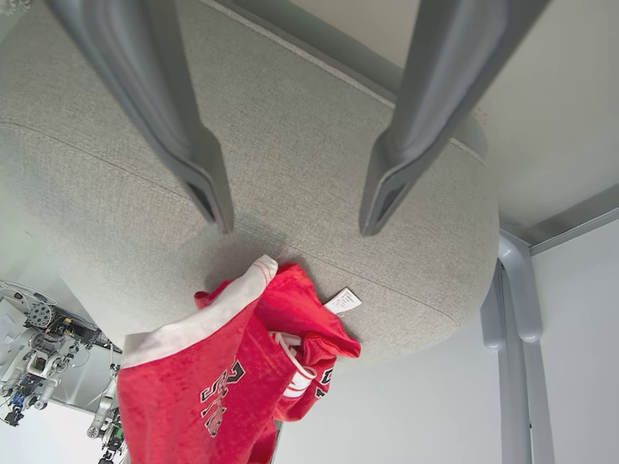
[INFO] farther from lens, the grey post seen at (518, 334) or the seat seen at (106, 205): the grey post
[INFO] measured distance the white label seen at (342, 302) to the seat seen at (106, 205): 22.6 cm
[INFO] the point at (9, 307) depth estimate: 249.3 cm
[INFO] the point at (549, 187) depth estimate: 53.0 cm
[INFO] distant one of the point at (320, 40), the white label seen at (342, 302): the point at (320, 40)
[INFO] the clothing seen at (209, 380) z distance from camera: 21.6 cm
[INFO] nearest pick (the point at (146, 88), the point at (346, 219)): the point at (146, 88)
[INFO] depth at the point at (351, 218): 28.1 cm
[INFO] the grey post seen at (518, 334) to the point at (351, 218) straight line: 42.5 cm
